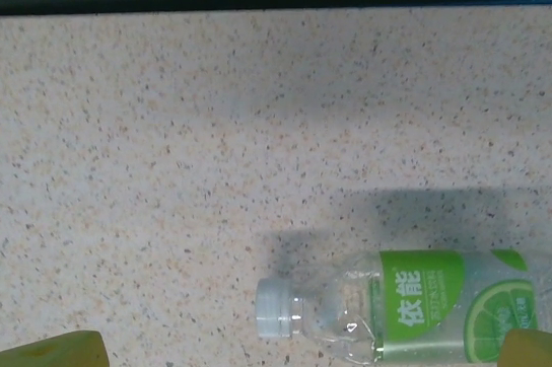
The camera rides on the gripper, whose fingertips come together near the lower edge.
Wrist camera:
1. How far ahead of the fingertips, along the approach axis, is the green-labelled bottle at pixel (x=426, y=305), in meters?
0.081 meters.
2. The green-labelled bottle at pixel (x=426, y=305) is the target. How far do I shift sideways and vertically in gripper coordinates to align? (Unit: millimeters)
Right 61 millimeters and down 56 millimeters.
